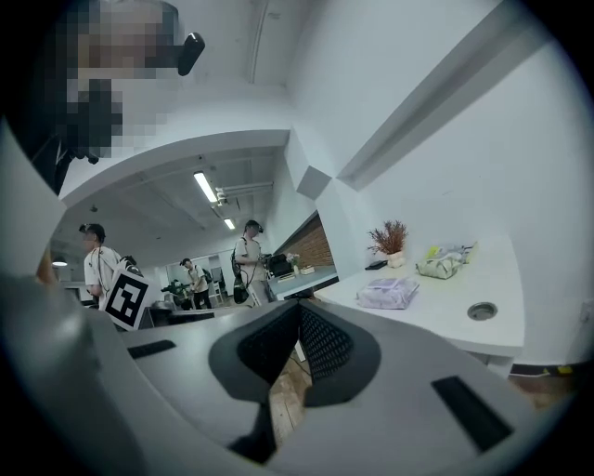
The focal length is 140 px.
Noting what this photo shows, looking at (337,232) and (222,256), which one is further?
(222,256)

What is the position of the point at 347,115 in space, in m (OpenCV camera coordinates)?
(0.312, -0.763, 0.720)

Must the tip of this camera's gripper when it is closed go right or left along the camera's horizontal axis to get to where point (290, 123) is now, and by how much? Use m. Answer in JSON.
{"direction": "left", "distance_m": 0.085}

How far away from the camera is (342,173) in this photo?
0.993 m

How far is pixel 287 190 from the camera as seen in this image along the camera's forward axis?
2377 millimetres

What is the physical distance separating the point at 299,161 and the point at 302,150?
11.4cm

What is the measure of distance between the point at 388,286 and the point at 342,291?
1.057 ft

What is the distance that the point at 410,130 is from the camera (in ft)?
1.740

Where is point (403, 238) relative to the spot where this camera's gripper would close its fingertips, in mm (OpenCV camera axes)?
(560, -31, 542)

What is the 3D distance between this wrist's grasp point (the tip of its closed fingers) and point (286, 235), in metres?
3.039

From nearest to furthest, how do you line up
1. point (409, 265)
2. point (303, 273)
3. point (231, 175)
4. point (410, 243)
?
point (409, 265), point (410, 243), point (303, 273), point (231, 175)

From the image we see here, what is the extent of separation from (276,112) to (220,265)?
5.084 meters

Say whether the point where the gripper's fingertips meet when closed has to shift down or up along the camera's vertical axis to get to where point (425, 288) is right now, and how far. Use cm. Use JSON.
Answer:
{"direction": "down", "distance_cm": 12.1}

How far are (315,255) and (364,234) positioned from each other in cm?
132.5

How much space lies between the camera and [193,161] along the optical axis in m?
2.257

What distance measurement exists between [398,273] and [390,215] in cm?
43.0

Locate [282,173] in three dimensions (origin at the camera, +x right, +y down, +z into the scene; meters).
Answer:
(-0.301, -1.113, 2.437)

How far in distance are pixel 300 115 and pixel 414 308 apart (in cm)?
174.6

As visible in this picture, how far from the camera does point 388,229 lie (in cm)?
67.9

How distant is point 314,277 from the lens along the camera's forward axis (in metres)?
1.399

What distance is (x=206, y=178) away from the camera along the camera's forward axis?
2.459m

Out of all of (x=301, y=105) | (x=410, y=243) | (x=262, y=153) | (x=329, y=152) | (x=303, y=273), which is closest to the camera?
(x=410, y=243)

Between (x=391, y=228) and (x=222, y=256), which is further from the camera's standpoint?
(x=222, y=256)

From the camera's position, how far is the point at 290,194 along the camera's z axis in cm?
229.3

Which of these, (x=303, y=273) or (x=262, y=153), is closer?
(x=303, y=273)

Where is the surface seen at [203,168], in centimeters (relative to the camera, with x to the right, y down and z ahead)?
(-197.6, -136.0, 243.3)

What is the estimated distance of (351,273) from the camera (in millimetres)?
1070
